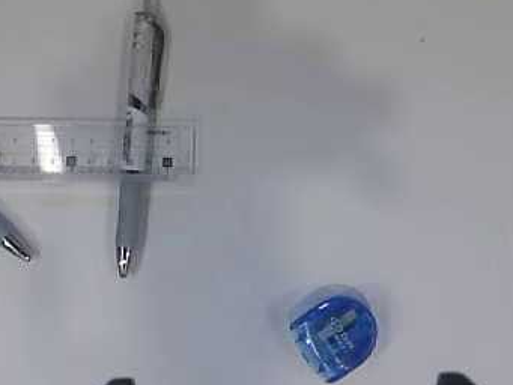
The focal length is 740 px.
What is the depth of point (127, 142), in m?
0.384
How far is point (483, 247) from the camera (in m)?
0.374
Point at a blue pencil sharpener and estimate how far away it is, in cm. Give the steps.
Position in the image: (334, 334)
Edges: (304, 357), (371, 312)
Apparent size = √((371 - 304)² + (357 - 312)²) = 81 px
Physical size ≈ 4.0 cm
Distance = focal length × physical size / apparent size = 740 × 4.0 / 81 = 36.5 cm
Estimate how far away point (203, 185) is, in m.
0.388
